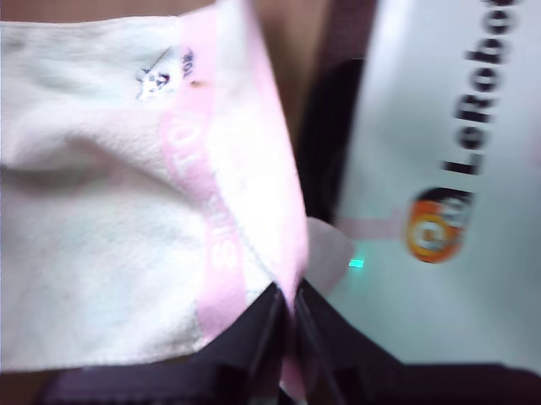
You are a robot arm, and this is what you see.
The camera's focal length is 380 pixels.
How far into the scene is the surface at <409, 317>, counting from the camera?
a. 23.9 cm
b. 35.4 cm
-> a
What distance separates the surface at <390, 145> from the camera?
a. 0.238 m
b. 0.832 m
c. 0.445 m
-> a
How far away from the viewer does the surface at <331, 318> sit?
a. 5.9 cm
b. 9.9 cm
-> b
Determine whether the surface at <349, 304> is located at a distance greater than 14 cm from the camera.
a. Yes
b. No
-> a
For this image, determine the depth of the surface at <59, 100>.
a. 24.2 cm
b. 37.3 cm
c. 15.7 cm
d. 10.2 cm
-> a
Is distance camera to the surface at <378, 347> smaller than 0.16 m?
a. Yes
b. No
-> a
